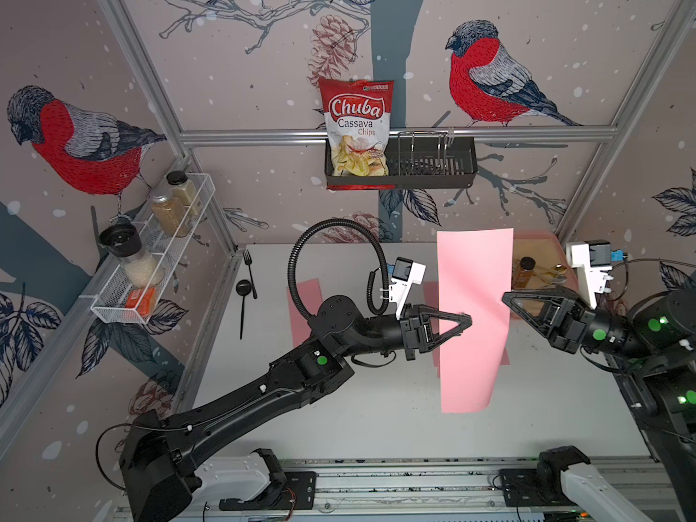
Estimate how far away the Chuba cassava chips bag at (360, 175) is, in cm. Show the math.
Opposite edges: (332, 175), (388, 175)
True size ~ 14.4 cm
Size in the image = 388 - 332 = 56 px
Focal length ~ 340 px
Depth = focal length * true size / size in the image = 340 * 14.4 / 56 = 87.4 cm
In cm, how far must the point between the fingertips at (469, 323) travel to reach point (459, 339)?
3.0
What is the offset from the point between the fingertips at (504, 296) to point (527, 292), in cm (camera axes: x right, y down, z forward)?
2.8, -0.6, -1.4
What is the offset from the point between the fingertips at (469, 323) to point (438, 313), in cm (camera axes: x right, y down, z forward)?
-4.9, -1.6, -0.7
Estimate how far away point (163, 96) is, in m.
0.86
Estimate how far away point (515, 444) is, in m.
0.81
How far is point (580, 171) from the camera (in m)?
1.09
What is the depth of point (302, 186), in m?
1.12
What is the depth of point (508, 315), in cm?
51.0
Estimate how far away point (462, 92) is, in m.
0.90
